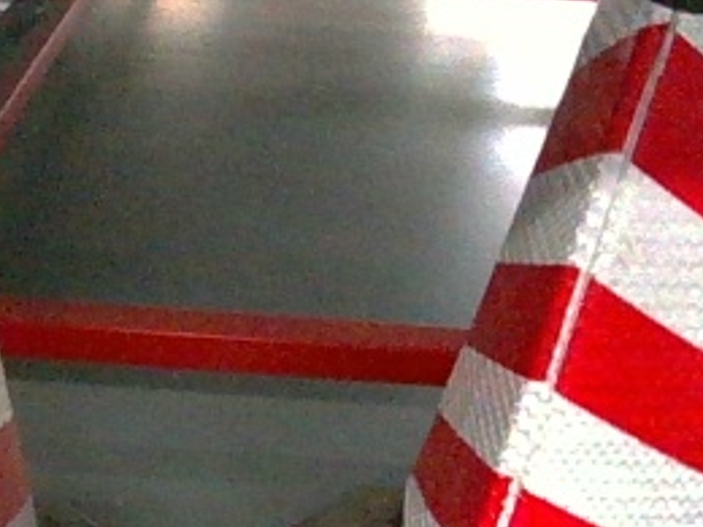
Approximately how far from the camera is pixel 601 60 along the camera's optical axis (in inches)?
23.10

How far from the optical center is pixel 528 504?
0.625 meters

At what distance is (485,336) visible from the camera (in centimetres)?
68.2

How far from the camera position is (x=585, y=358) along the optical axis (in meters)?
0.593

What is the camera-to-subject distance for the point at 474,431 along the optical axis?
67.1cm

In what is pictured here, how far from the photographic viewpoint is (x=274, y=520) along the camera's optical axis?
3.084 feet

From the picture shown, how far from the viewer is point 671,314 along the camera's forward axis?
0.586 m

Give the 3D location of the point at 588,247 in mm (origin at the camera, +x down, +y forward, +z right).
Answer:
(-8, 578, 119)

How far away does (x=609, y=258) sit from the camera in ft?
1.883

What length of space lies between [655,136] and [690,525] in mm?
233

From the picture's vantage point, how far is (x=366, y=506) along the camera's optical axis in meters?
0.941

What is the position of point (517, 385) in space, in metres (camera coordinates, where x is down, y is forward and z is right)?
(0.069, 0.617, 0.089)

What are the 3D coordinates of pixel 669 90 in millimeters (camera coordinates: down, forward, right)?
(-82, 545, 149)
